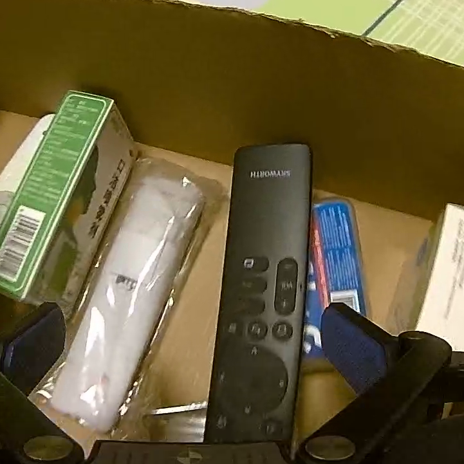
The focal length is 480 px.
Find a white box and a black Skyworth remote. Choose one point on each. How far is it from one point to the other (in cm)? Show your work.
White box: pixel (457, 264), depth ~ 17.3 cm
Black Skyworth remote: pixel (258, 290), depth ~ 20.9 cm
Offset in the image plane ~ 8.0 cm
Depth offset = 20.9 - 17.3 = 3.6 cm
Distance = sqrt(offset in the image plane**2 + depth offset**2) = sqrt(8.0**2 + 3.6**2) = 8.8 cm
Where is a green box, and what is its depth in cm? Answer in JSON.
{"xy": [55, 194], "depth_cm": 23.4}
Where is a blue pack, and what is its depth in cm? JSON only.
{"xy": [338, 258], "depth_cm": 22.4}
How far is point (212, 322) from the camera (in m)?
0.252
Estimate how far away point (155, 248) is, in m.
0.254
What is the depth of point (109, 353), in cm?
24.0
